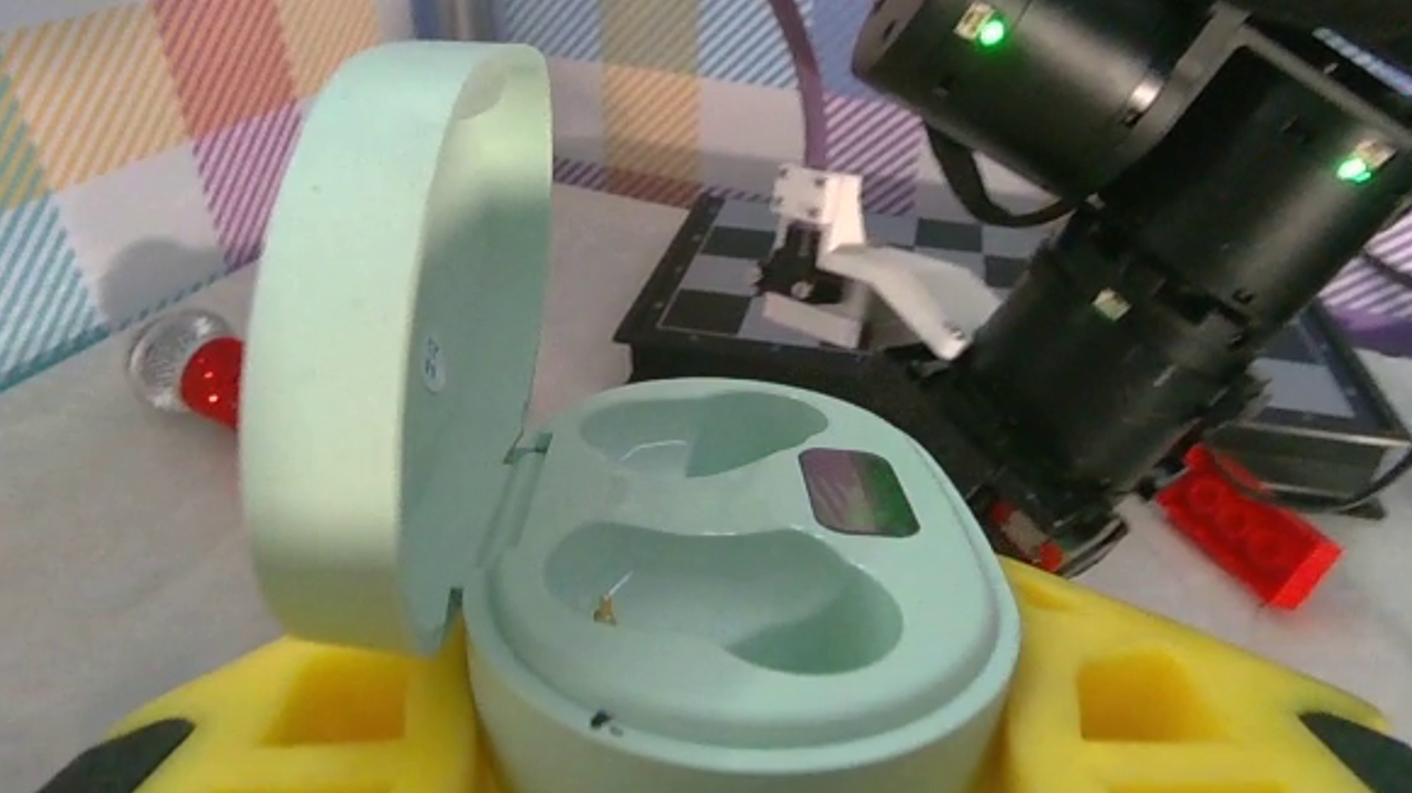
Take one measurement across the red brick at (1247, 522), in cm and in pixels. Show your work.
Real size ≈ 3.5 cm
Edge pixels: (1215, 564), (1268, 497)
Size in pixels = √((1268 − 1215)² + (564 − 497)²) = 85 px
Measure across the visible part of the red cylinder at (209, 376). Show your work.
Real size ≈ 3.9 cm
Edge pixels: (207, 420), (212, 338)
Size in pixels = √((212 − 207)² + (420 − 338)²) = 82 px
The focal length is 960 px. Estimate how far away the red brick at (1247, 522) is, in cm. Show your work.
Depth = focal length × real size ÷ size in pixels = 960 × 3.5 ÷ 85 = 39.5 cm
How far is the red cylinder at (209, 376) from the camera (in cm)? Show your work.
Depth = focal length × real size ÷ size in pixels = 960 × 3.9 ÷ 82 = 45.7 cm
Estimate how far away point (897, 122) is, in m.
0.688
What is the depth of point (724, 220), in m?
0.586
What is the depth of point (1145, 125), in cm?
19.7
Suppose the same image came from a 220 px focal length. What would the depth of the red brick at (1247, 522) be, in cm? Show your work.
Depth = focal length × real size ÷ size in pixels = 220 × 3.5 ÷ 85 = 9.1 cm
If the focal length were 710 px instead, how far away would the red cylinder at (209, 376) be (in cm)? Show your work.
Depth = focal length × real size ÷ size in pixels = 710 × 3.9 ÷ 82 = 33.8 cm
